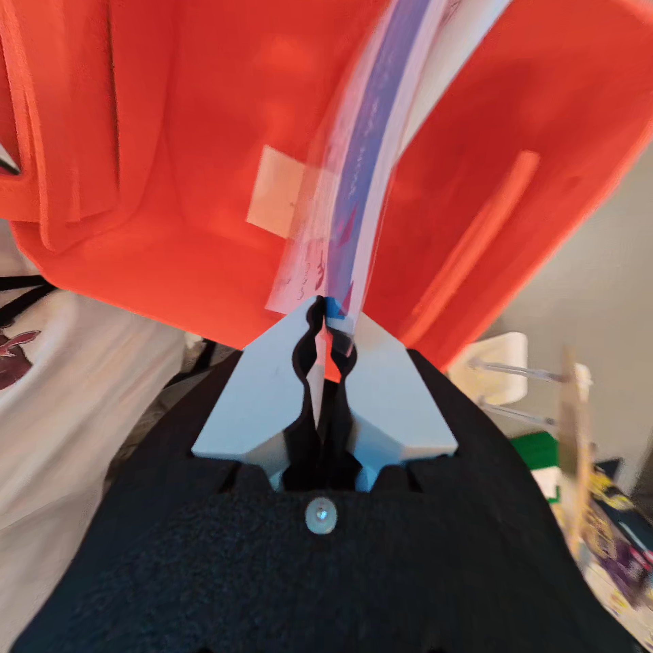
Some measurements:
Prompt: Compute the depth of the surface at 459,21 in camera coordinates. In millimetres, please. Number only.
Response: 97

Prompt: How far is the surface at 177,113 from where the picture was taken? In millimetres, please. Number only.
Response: 368

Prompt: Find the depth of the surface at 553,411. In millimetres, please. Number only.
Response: 732

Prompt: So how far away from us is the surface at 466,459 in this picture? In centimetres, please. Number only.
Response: 6.2

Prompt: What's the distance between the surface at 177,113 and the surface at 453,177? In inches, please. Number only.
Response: 15.4

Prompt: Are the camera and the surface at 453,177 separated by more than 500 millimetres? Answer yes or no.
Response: no

